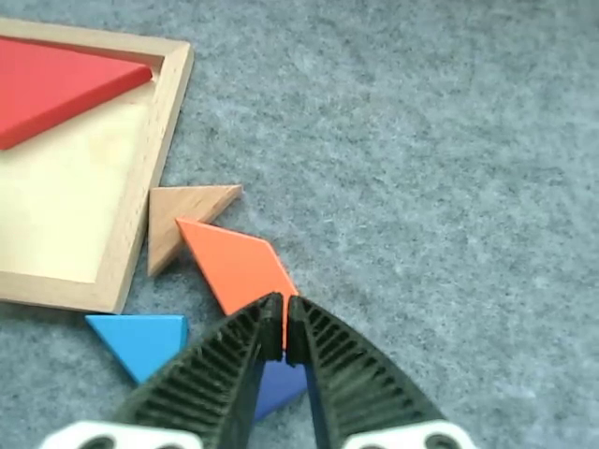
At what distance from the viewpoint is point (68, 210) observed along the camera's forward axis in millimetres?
165

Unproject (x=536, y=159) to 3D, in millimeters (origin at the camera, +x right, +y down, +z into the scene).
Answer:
(100, -29, 188)

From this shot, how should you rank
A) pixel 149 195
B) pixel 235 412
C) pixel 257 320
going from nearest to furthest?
pixel 235 412 < pixel 257 320 < pixel 149 195

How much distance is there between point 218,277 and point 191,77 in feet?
0.333

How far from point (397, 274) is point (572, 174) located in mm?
93

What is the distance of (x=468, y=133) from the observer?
0.625 ft

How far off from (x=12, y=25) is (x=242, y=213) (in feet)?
0.448

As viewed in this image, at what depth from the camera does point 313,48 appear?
20.4 cm

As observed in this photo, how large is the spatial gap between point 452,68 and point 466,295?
11.0 cm

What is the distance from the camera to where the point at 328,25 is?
0.210 meters

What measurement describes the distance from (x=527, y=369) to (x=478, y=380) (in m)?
0.019

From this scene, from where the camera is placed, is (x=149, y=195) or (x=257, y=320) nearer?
(x=257, y=320)

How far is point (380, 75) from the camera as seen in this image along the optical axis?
200 millimetres

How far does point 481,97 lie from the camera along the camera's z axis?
0.650ft

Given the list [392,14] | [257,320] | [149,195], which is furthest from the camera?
[392,14]

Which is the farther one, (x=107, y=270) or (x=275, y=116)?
(x=275, y=116)

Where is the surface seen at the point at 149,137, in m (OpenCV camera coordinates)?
(-0.066, -0.036, 0.171)

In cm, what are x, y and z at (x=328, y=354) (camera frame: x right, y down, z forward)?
(0.4, 3.1, 9.9)

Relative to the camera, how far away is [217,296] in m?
0.144

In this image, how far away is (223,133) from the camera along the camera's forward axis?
0.184 meters

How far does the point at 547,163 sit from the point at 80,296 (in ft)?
0.643

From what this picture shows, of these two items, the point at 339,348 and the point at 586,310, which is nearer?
the point at 339,348

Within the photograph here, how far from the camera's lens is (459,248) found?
170 mm
